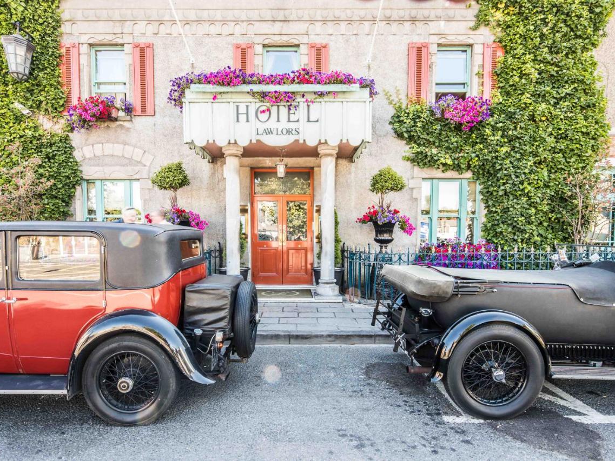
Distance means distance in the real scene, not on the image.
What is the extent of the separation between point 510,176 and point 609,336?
5913mm

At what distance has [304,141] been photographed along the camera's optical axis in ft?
21.6

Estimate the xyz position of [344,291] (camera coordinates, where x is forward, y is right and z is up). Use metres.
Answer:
(7.82, 0.90, -1.51)

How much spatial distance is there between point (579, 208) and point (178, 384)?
30.8 ft

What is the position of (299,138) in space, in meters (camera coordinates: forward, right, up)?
(6.44, -0.17, 1.90)

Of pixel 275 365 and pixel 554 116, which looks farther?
pixel 554 116

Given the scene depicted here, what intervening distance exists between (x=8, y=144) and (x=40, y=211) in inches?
73.1

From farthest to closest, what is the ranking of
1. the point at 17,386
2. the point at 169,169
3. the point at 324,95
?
the point at 169,169, the point at 324,95, the point at 17,386

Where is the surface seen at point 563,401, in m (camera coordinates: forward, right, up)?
(3.18, 2.53, -1.69)

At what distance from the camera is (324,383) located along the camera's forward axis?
11.5ft

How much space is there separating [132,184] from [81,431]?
281 inches

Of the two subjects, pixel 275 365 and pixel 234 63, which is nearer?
pixel 275 365

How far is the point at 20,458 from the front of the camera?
226cm

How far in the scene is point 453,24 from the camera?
8420mm

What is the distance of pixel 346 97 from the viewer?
6387mm

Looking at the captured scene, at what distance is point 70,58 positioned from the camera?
8043mm

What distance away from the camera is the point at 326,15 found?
8268 mm

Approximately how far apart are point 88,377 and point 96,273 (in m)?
0.88

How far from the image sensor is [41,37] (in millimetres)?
7807

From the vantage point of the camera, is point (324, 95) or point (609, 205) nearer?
point (324, 95)

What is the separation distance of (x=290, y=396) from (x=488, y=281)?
7.55 feet

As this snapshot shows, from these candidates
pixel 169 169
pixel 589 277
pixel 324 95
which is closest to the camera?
pixel 589 277

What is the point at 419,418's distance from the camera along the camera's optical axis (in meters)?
2.90
